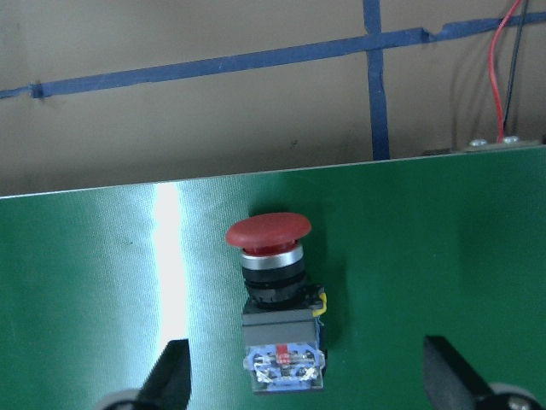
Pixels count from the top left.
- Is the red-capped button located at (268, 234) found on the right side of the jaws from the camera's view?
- no
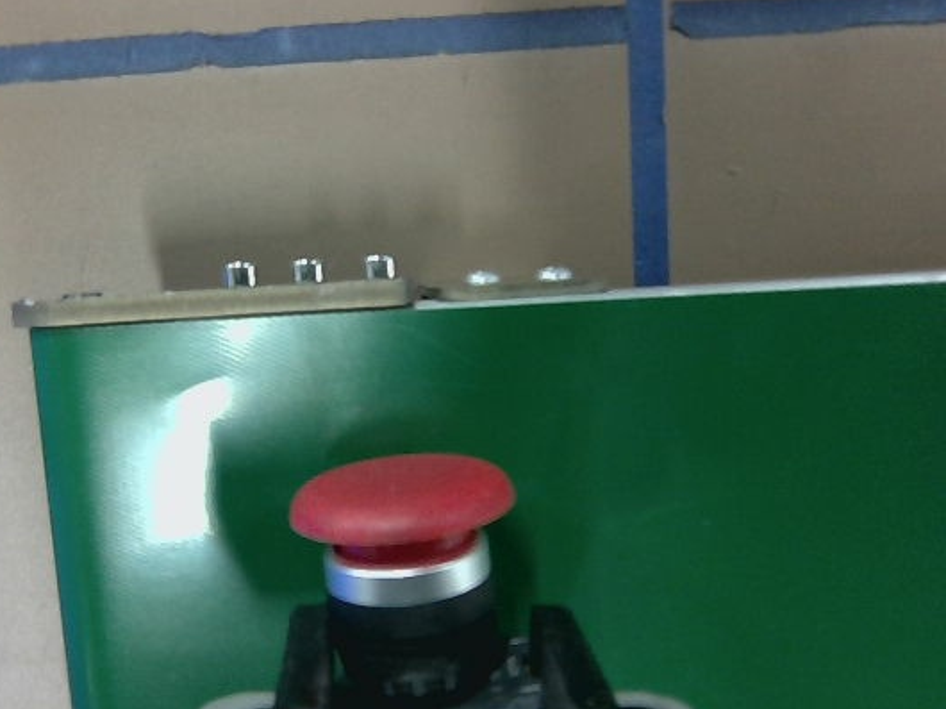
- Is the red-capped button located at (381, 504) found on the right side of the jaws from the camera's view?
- no
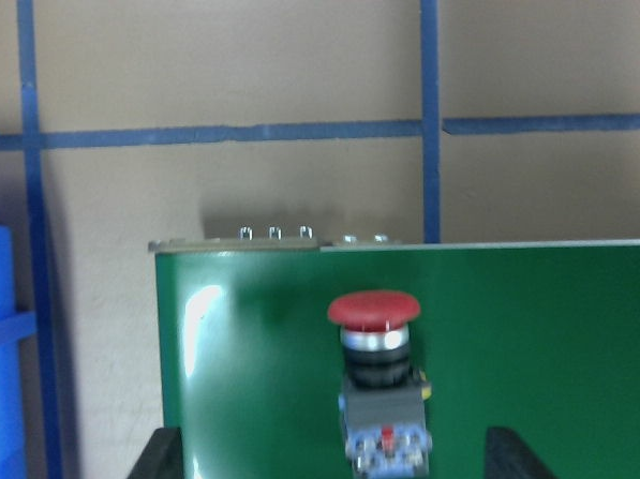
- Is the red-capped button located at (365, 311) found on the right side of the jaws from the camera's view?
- yes
